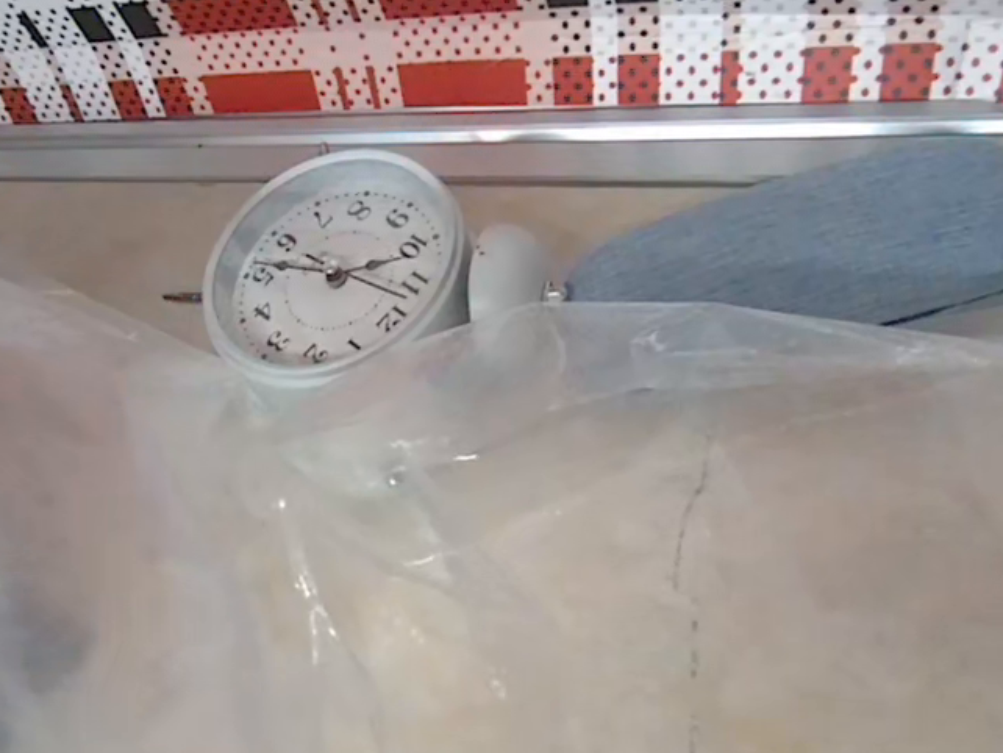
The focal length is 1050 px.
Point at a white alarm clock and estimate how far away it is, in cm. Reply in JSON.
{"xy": [339, 263], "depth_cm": 41.0}
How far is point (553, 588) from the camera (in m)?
0.365
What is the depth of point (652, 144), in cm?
48.7
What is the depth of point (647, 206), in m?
0.464
